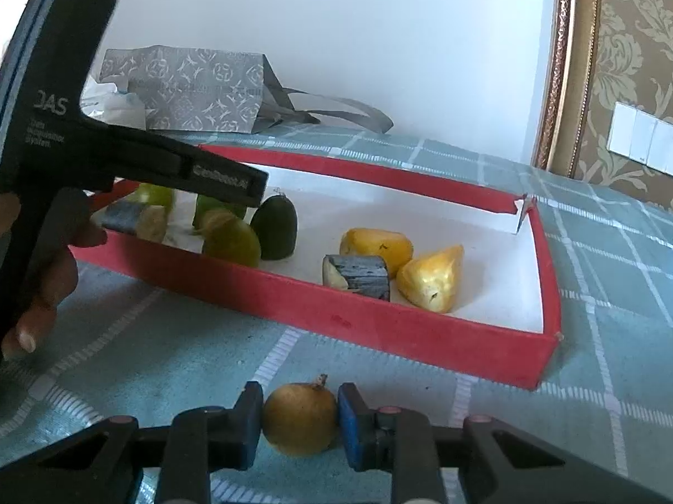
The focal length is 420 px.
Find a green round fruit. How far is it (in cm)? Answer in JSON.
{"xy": [273, 223], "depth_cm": 25.5}
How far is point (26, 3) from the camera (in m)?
0.080
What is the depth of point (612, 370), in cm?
19.1
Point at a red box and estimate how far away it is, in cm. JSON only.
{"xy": [495, 353], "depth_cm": 17.6}
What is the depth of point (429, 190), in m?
0.335
